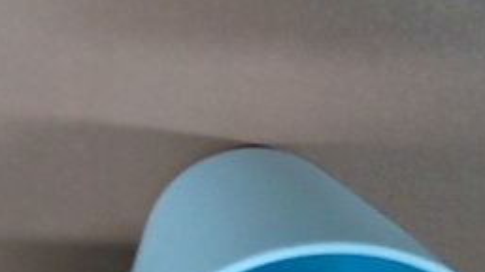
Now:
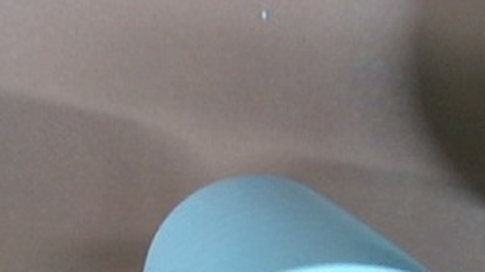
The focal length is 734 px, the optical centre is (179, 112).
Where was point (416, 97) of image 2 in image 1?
out of view
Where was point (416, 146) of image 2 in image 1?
out of view
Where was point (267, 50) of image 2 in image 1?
out of view
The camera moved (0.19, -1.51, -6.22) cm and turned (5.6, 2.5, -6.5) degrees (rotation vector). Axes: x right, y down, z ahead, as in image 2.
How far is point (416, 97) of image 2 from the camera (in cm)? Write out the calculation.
Same point in image 1: out of view, so can't triangulate
Estimated depth ≈ 25.4 cm
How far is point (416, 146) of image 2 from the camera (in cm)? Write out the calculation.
Same point in image 1: out of view, so can't triangulate
Estimated depth ≈ 25.7 cm
